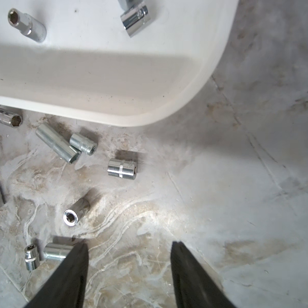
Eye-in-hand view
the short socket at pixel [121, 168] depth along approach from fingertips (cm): 7.5
